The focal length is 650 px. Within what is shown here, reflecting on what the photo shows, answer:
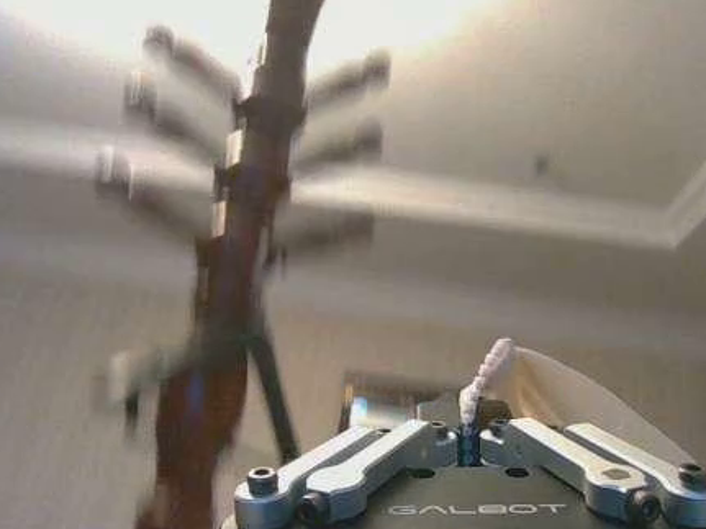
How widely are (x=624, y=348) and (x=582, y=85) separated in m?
2.024

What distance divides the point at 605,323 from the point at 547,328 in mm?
333

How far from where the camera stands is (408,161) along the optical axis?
2.662 m

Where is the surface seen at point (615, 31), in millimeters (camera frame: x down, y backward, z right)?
(-700, -1859, 786)

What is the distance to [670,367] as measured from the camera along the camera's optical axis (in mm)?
3554

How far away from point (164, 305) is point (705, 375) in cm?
313.7

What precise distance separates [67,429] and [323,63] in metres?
2.485

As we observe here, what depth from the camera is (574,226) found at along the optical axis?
2.792m

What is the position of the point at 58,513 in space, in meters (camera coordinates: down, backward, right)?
(1.249, -3.389, -1.466)

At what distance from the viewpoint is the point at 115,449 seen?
3.489m

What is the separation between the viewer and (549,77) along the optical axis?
2090 millimetres

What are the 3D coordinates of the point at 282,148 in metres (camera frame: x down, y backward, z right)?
(-0.130, -0.735, -0.077)

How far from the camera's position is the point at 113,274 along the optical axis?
151.96 inches

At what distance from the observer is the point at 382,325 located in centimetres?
372.0

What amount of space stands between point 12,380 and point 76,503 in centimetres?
77.4

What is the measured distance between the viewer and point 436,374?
3.611m

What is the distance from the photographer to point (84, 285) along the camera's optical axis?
3863mm

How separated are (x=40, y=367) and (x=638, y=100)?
328.7 centimetres
